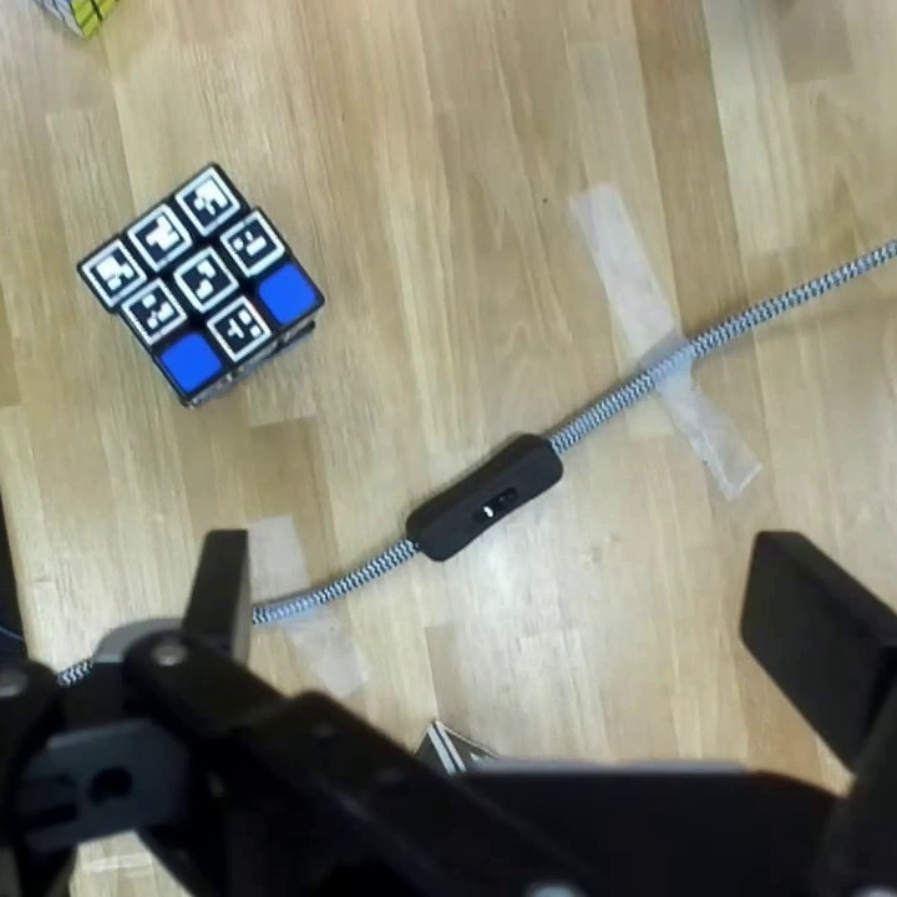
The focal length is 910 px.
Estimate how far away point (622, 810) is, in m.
0.090
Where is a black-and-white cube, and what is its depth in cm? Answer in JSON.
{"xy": [151, 309], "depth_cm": 28.0}
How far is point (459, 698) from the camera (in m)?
0.343
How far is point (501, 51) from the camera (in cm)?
33.5
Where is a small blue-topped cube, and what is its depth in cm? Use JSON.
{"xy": [201, 278], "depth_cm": 28.1}
